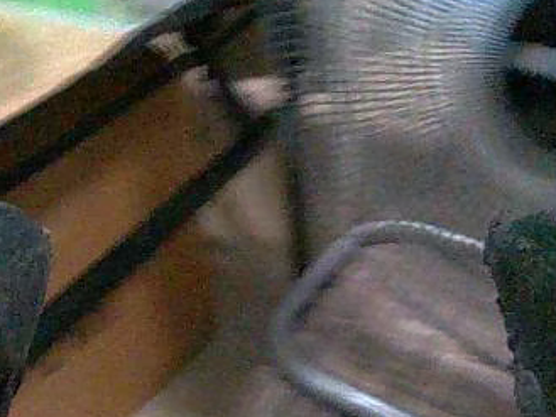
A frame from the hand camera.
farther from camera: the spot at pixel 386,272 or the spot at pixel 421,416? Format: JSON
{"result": "spot at pixel 386,272"}
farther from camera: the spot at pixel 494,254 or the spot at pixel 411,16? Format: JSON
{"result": "spot at pixel 411,16"}
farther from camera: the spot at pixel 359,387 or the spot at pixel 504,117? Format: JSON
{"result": "spot at pixel 359,387"}
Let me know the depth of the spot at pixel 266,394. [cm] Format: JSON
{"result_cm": 51.1}
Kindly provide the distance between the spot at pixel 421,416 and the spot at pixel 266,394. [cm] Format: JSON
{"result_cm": 11.4}
